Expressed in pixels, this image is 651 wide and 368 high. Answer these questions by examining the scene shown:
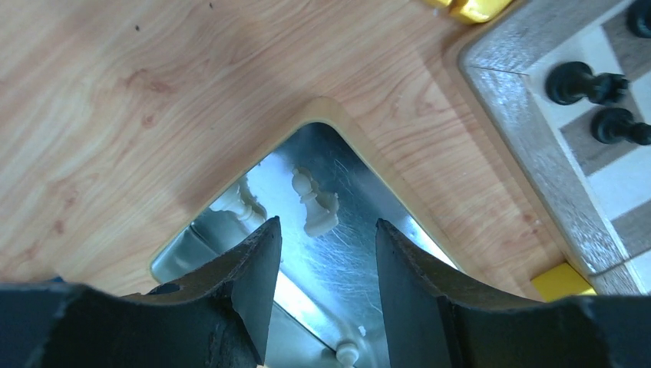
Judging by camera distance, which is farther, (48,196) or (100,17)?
(48,196)

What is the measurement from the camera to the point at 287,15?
6.10 inches

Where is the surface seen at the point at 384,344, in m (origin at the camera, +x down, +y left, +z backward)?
(0.112, -0.037, -0.234)

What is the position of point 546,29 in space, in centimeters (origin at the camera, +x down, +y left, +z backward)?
(-6.4, -8.7, -13.3)

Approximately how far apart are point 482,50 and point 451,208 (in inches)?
3.55

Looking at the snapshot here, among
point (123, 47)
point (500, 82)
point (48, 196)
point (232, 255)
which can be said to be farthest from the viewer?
point (48, 196)

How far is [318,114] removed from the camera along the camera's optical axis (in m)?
0.168

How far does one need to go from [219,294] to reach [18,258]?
9.13 inches

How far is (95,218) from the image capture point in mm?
201

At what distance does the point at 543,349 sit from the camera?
39 millimetres

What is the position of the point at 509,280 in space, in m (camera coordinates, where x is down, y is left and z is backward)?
(0.061, -0.115, -0.213)

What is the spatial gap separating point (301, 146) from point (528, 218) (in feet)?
0.458

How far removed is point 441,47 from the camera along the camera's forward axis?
6.27 inches

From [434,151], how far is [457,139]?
1.4 cm

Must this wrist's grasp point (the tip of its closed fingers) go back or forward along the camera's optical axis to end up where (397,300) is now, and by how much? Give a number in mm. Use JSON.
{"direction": "back", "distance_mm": 50}

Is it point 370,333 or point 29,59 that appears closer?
point 29,59

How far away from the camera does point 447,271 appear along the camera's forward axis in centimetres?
9.1

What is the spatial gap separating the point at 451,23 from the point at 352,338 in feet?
0.669

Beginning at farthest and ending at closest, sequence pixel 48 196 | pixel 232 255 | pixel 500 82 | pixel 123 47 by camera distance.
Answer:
pixel 48 196 → pixel 123 47 → pixel 500 82 → pixel 232 255

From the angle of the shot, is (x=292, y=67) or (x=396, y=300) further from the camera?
(x=292, y=67)

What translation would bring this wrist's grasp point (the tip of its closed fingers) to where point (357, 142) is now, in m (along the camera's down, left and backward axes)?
(-0.041, -0.015, -0.026)

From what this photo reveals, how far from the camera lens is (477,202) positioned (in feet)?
0.627

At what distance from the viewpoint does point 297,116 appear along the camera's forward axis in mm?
172

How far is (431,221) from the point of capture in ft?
0.646

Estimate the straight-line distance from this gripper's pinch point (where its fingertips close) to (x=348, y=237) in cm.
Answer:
5.4

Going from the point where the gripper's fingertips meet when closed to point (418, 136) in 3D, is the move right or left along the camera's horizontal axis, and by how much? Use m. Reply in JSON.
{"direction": "right", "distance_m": 0.048}

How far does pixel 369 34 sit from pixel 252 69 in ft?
0.195
